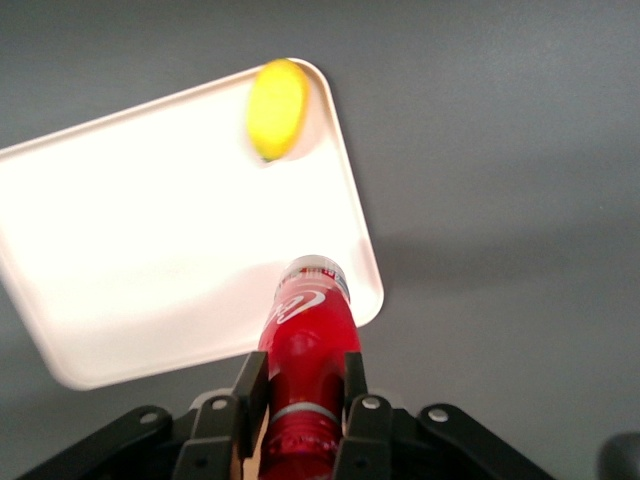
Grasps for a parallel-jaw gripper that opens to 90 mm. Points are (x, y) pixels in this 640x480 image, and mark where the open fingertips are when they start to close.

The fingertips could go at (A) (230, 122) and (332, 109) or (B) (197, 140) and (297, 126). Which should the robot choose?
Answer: A

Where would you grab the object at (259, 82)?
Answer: [[240, 104], [318, 122]]

